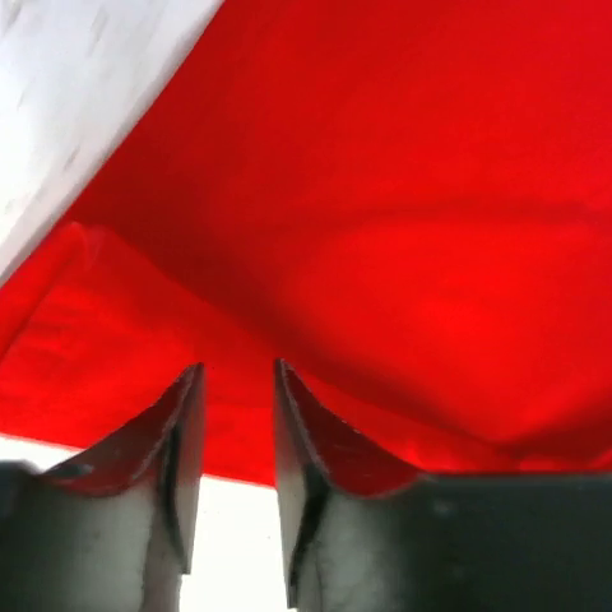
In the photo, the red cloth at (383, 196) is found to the right of the gripper.
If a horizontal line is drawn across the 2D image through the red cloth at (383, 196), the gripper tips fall below it.
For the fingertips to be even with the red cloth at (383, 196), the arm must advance 8.3 cm.
